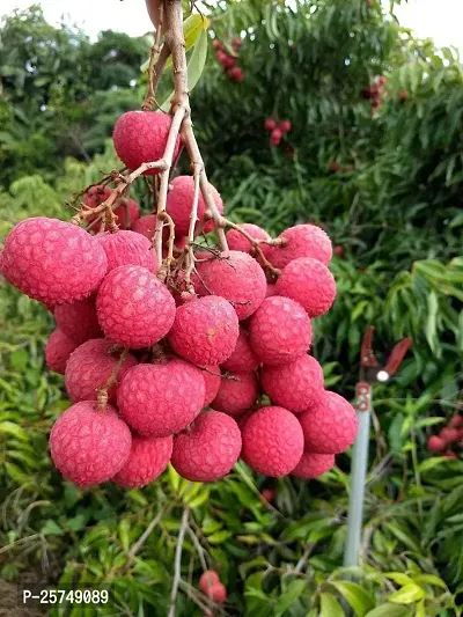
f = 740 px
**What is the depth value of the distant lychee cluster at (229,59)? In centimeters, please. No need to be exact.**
165 centimeters

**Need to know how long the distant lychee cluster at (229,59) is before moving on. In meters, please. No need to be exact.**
0.11 meters

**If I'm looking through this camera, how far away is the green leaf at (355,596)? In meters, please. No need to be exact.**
0.76 meters

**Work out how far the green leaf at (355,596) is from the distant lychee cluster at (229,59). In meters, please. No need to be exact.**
1.25 meters

